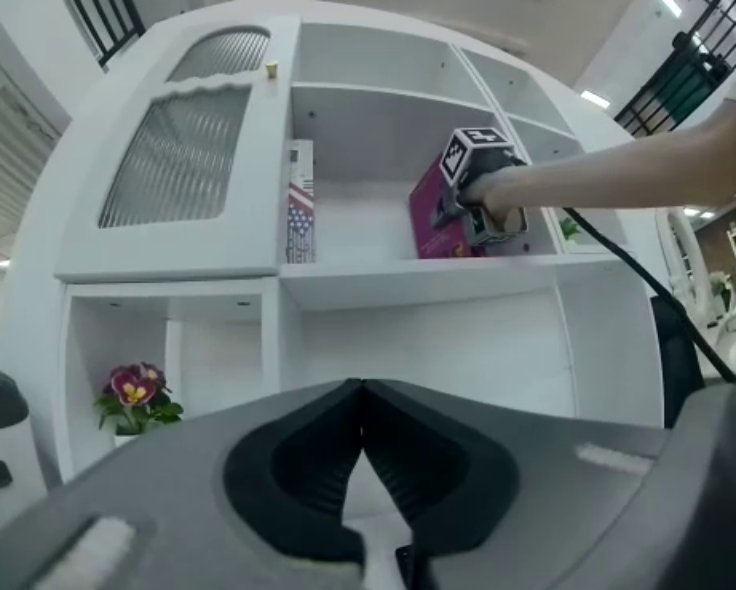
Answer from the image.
Depth of point (399,325) from the viewer?
Around 0.500 metres.
What's the spatial distance between point (399,325) and point (489,341)?
Around 0.219 metres.
What distance separates point (332,219) from the camera?
Around 0.510 metres.
whether point (489,341) is farther from the viewer than point (316,122)
Reply YES or NO.
YES.
How far back from the lens is point (222,358)?
Around 0.430 metres.
For this image, determine the depth of point (350,370).
Around 0.470 metres.
